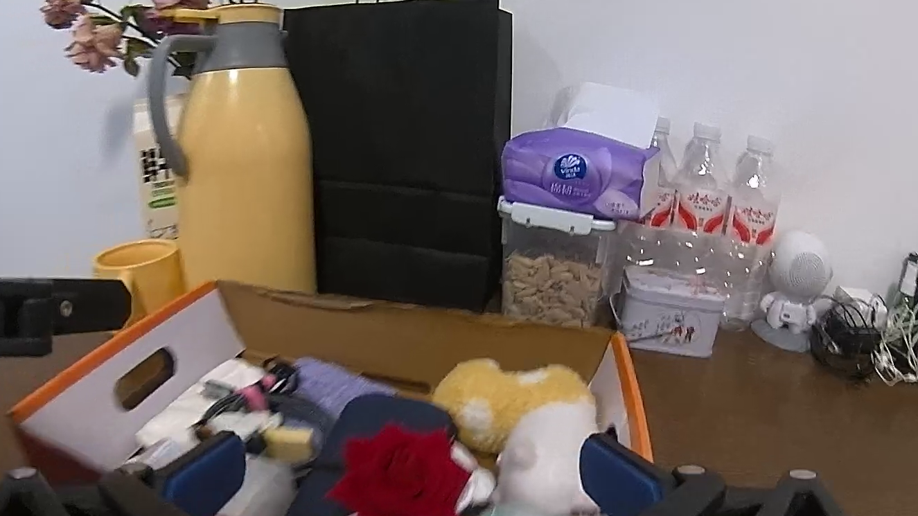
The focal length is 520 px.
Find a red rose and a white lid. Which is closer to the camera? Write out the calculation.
Red rose: pixel (403, 482), depth ≈ 20.0 cm
White lid: pixel (653, 285), depth ≈ 46.5 cm
Compare the depths: 20.0 < 46.5
Closer to the camera: red rose
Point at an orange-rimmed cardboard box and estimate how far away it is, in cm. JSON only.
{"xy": [75, 429], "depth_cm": 25.9}
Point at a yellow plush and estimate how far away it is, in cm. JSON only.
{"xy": [483, 397], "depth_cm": 30.8}
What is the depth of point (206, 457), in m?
0.108
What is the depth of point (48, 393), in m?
0.245
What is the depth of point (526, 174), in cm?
45.9
